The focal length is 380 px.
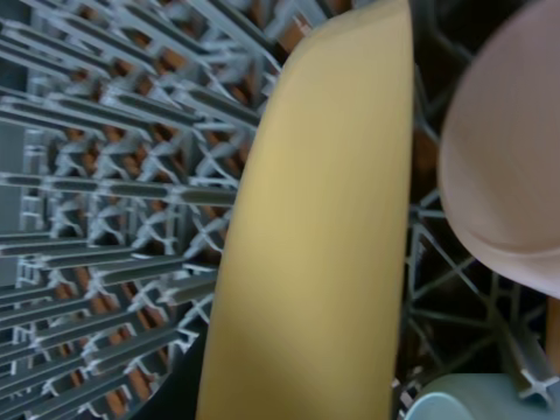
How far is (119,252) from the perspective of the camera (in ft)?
0.982

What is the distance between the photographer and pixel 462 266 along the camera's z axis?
204 millimetres

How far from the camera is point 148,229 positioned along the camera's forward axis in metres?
0.289

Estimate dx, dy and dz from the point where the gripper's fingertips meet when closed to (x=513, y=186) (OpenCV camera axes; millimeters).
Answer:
(86, -42, 38)

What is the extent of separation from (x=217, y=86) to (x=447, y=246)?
179 mm

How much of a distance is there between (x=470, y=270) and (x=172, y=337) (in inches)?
8.10

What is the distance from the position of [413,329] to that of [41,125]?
0.344m

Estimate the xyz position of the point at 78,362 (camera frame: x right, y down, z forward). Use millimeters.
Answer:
(-177, 134, 318)

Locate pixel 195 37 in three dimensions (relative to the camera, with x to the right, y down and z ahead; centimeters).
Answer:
(-6.2, -12.6, 27.2)

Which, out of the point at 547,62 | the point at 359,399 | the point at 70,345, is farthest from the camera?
the point at 70,345

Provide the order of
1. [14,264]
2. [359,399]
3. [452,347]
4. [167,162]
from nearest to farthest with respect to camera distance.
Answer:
[359,399] < [452,347] < [167,162] < [14,264]

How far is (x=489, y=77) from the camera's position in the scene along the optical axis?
0.487ft

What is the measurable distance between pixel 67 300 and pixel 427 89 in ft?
1.074

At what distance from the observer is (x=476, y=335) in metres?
0.208

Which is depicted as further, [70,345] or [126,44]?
[70,345]

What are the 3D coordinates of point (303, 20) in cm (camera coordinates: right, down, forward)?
(1.5, -12.2, 24.5)

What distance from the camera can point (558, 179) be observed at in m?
0.118

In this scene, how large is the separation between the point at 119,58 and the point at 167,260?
0.587 ft

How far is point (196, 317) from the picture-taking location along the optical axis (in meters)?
0.275

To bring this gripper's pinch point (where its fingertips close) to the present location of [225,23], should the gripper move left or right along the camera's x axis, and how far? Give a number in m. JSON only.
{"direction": "left", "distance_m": 0.026}

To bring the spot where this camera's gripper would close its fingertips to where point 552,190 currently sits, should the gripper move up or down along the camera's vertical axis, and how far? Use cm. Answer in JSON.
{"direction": "up", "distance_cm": 4.0}

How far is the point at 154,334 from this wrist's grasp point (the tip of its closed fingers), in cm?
19.8

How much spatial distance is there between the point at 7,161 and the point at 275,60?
0.893 ft

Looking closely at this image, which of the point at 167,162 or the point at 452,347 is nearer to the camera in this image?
the point at 452,347

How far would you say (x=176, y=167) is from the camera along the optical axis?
11.18 inches

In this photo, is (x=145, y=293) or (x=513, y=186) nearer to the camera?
(x=513, y=186)

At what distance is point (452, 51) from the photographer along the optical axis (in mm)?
212
